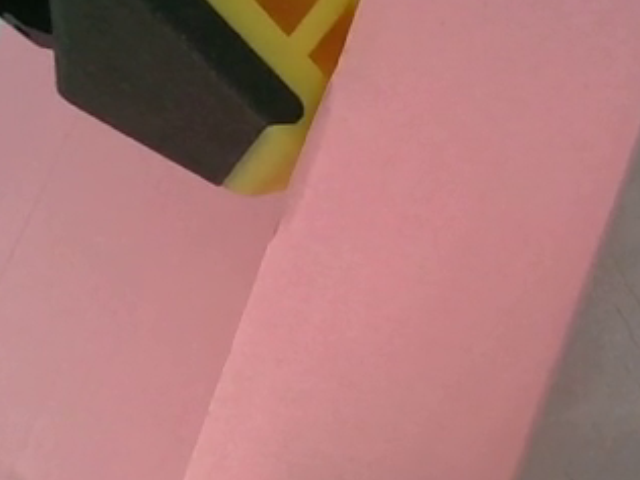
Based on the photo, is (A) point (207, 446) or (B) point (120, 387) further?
(B) point (120, 387)

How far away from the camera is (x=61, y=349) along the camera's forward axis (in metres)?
0.216

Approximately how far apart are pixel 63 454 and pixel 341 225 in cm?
14.2

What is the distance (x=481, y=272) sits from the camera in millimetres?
91

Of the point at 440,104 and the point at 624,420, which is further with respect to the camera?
the point at 624,420

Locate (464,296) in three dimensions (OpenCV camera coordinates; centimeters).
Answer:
(1.7, 0.7, 9.1)

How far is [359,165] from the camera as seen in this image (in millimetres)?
98

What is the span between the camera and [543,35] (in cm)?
9.5

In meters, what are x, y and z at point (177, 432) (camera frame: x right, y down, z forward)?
(-0.036, 0.049, 0.201)

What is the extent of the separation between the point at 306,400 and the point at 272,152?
0.036 metres

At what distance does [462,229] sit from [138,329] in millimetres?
137

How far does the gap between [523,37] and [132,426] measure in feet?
0.491

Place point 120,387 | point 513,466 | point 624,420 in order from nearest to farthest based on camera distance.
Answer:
1. point 513,466
2. point 624,420
3. point 120,387

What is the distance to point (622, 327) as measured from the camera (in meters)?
0.179

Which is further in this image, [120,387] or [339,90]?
[120,387]

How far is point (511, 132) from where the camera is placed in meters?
0.094

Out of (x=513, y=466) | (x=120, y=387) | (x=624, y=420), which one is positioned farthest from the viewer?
(x=120, y=387)

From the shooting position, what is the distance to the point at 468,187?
0.308 feet

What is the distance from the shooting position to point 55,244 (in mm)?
227

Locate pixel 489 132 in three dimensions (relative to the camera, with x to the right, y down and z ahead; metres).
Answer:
(0.020, -0.013, 0.095)

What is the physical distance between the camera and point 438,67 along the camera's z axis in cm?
9.8

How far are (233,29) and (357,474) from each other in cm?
5.5

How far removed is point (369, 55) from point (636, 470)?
0.393 feet
